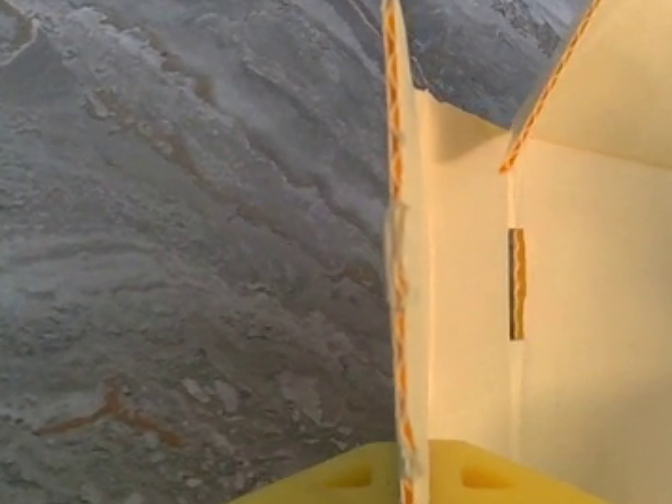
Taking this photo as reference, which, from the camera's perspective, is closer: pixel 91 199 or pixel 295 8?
pixel 91 199

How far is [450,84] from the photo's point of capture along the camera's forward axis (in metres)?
0.223

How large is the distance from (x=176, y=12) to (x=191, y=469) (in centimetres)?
9.3

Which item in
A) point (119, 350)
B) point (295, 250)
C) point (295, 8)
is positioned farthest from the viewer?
point (295, 8)

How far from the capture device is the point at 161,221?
13.1 centimetres

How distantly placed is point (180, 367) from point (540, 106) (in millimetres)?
77

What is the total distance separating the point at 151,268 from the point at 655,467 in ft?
0.358

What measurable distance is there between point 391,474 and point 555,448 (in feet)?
0.209

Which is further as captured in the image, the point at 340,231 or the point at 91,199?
the point at 340,231

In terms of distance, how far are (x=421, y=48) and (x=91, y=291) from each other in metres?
0.139

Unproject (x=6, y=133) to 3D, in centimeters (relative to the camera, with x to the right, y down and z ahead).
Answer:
(-5.1, -1.9, 11.9)

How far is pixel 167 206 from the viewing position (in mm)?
134

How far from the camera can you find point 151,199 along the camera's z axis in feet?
0.434

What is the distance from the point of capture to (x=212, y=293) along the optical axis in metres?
0.132

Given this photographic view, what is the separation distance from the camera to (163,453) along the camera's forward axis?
11.4cm

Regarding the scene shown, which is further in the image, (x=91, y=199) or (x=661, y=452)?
(x=661, y=452)

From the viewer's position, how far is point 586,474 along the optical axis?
0.138 meters

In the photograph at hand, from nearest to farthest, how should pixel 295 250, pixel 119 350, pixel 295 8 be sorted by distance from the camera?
pixel 119 350
pixel 295 250
pixel 295 8

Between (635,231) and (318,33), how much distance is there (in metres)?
0.092

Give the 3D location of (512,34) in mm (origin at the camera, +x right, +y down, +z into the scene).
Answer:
(68, -83, 275)

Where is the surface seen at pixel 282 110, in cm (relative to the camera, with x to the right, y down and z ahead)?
(-1.2, -3.2, 16.6)

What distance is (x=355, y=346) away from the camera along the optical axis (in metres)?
0.149

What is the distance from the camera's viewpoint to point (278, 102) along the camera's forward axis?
166 mm
